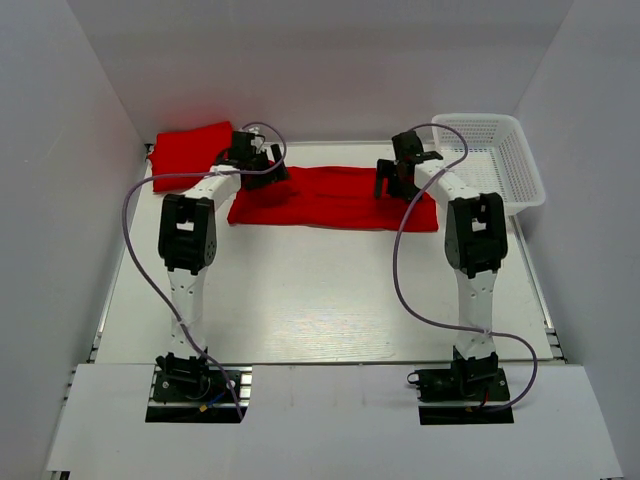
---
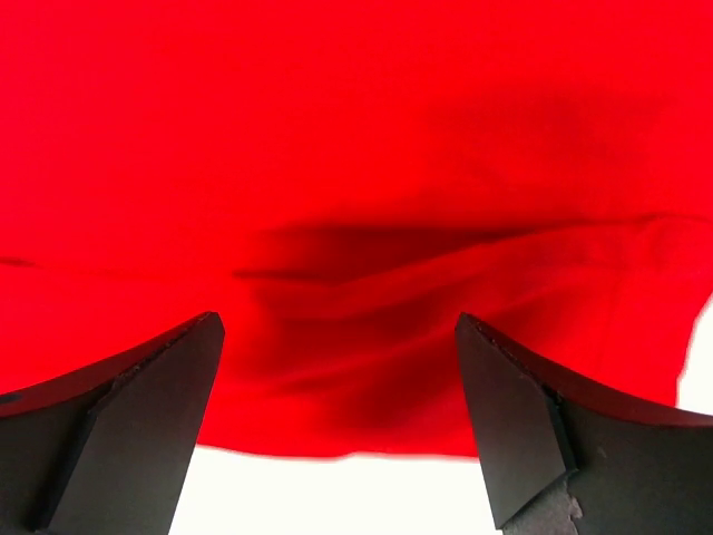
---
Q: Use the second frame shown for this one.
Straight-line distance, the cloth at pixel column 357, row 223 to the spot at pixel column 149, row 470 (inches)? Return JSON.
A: {"value_in": 4.0}
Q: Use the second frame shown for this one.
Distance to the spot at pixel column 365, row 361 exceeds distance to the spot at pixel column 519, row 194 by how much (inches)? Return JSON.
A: {"value_in": 1.3}
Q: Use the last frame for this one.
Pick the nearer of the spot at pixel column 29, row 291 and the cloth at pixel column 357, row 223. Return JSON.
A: {"value": "cloth at pixel column 357, row 223"}
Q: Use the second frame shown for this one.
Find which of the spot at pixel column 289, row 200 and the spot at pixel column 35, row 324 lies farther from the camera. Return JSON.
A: {"value": "spot at pixel column 35, row 324"}
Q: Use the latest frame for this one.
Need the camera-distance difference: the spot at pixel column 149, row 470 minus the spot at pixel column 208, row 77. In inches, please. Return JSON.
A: {"value_in": -2.1}
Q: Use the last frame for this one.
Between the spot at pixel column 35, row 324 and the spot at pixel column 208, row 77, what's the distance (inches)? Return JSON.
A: {"value_in": 5.6}
